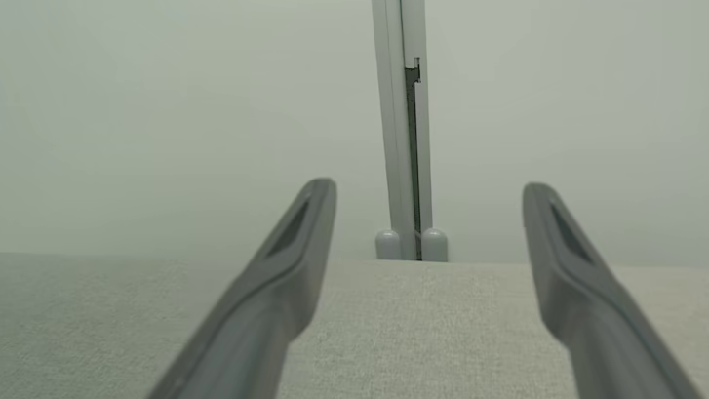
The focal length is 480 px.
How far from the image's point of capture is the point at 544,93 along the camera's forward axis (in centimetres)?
57.9

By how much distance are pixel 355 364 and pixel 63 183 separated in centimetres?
74.0

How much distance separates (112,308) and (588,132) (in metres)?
0.550

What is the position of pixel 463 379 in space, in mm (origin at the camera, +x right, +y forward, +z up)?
(65, 282, -107)

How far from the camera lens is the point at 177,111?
0.737 m

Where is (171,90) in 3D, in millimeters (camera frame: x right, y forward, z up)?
(-261, 724, 159)

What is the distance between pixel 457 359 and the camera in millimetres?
298

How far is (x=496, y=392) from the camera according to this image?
27.1cm

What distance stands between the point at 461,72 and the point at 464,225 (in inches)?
8.92

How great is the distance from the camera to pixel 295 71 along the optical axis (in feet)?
2.156

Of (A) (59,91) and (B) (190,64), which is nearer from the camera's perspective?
(B) (190,64)

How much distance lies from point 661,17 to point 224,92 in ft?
1.912

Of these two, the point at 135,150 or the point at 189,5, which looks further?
the point at 135,150

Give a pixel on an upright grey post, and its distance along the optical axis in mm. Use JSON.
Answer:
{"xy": [397, 18], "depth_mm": 597}

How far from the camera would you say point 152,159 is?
0.787 meters

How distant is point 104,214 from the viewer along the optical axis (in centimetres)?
86.3

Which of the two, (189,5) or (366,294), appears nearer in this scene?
(366,294)

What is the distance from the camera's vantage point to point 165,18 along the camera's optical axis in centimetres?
67.8
